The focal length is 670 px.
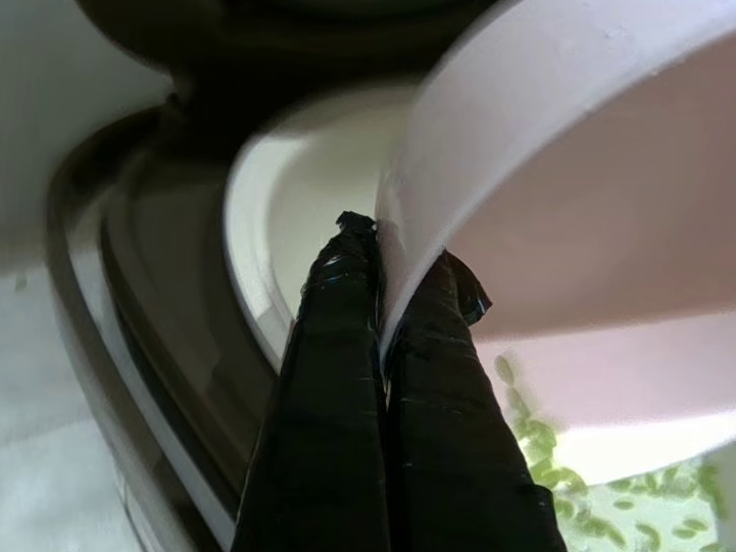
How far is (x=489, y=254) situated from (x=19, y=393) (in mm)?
244

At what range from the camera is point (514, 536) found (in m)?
0.074

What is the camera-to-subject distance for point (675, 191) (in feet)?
0.554

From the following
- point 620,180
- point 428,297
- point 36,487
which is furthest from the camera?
point 36,487

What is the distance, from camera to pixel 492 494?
79mm

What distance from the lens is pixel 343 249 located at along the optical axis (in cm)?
12.6

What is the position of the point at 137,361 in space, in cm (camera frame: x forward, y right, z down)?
(15.9, -5.7, 2.1)

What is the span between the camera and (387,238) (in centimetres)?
12.4

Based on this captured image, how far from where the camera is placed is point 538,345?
187 millimetres

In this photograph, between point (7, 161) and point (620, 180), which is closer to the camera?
point (620, 180)

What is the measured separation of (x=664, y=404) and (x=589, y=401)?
0.061 feet

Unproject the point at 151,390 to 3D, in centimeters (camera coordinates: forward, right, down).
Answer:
(15.4, -5.2, 2.7)

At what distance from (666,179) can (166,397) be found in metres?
0.130

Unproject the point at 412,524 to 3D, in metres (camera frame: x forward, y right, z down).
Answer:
(0.075, 0.005, 0.028)

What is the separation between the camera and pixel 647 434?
0.604ft

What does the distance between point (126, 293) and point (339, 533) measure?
0.379 feet

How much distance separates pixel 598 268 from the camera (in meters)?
0.181

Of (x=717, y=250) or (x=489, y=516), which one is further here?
(x=717, y=250)

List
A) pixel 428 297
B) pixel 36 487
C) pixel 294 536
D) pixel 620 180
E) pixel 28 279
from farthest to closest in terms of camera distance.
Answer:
pixel 28 279, pixel 36 487, pixel 620 180, pixel 428 297, pixel 294 536

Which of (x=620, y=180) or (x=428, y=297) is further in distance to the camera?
(x=620, y=180)

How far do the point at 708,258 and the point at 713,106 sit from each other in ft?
0.136

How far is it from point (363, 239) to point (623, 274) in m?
0.085

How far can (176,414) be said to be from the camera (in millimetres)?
148
